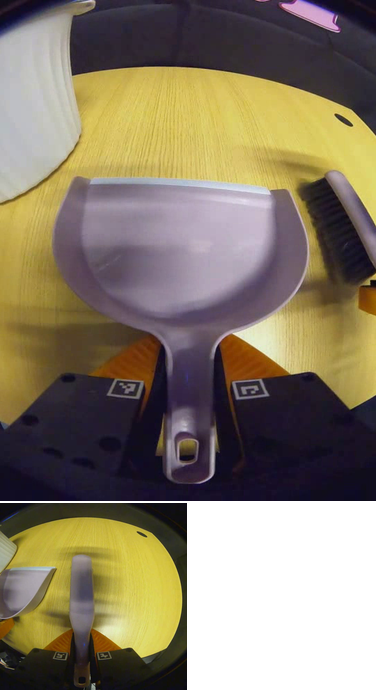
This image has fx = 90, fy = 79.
> Looking at this photo, is pixel (83, 652) or the dustpan at (20, 591) farther from where the picture was taken?
The dustpan at (20, 591).
> Quick sanity check: the desktop at (134, 594) more than 0.4 m out from the camera? Write 1 for yes and 0 for no.
0
> How far away from the viewer does pixel (35, 617) sit?
Approximately 0.149 m.
> What's the z-distance of pixel (96, 574) from the camera?
Approximately 0.168 m.
> I want to know how far pixel (83, 652) is from the dustpan at (20, 591).
Approximately 0.214 m.
> need distance pixel (96, 574) to the desktop at (134, 594)
Approximately 0.095 m.
